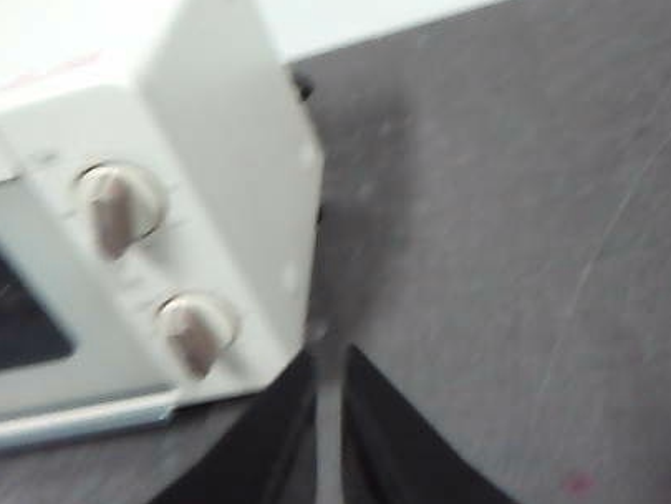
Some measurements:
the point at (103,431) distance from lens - 0.428m
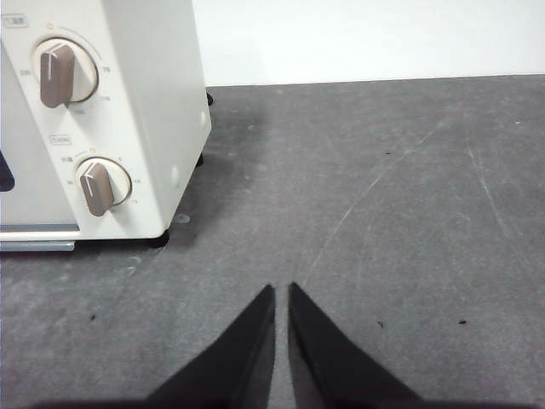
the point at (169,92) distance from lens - 0.302m
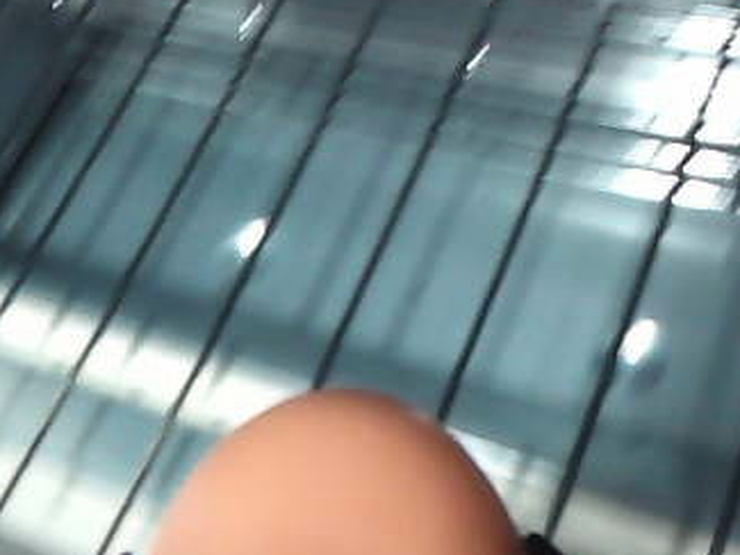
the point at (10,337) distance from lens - 0.247m
